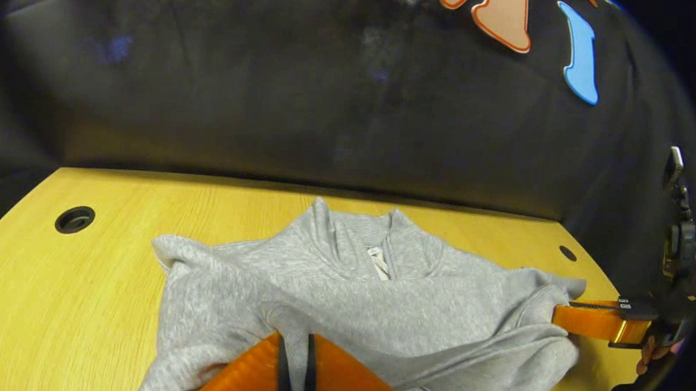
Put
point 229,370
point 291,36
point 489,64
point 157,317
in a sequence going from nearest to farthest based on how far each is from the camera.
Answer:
point 229,370 → point 157,317 → point 291,36 → point 489,64

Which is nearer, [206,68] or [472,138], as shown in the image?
[206,68]

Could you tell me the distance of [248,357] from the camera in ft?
0.31

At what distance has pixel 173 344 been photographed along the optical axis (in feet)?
0.38

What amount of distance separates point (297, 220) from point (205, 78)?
20.6 centimetres

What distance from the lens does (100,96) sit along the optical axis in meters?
0.21

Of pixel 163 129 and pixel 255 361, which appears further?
pixel 163 129

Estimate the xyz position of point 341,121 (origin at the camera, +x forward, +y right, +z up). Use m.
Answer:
(0.320, -0.005, 0.100)

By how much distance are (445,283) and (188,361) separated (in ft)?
0.78

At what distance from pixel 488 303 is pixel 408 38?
343mm

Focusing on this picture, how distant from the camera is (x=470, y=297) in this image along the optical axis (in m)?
0.25

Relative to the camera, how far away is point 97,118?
0.23 m

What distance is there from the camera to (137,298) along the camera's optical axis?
147mm

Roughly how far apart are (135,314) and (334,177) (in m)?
0.29

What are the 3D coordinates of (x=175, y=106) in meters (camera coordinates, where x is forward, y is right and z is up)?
(0.257, -0.188, 0.122)

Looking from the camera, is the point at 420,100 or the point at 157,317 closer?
the point at 157,317

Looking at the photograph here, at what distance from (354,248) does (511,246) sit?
28.2 cm

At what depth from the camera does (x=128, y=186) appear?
0.862 ft

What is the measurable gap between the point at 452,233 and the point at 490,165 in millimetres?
145

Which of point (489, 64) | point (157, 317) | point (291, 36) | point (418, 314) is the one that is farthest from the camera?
point (489, 64)

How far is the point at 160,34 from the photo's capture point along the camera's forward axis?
200 millimetres

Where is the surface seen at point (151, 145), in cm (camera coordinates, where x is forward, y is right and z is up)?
(27.5, -23.6, 7.8)

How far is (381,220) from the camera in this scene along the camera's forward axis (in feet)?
1.08
